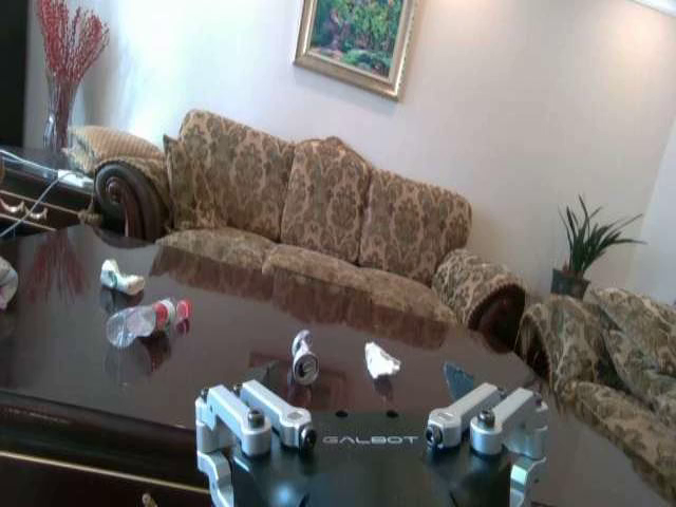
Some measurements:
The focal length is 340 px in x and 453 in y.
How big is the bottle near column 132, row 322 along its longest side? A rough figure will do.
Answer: About 20 cm, I think.
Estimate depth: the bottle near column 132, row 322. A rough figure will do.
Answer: Roughly 68 cm from the viewpoint.
